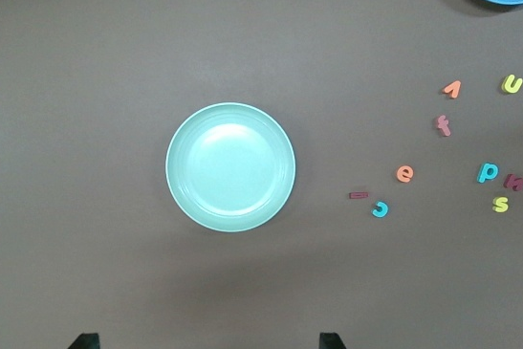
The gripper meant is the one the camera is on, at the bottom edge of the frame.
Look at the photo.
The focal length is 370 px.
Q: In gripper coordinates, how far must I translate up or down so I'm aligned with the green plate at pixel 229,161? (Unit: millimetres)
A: It's 88 mm up.
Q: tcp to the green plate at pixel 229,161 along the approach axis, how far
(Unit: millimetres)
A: The green plate at pixel 229,161 is 426 mm ahead.
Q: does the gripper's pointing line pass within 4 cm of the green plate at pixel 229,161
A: no
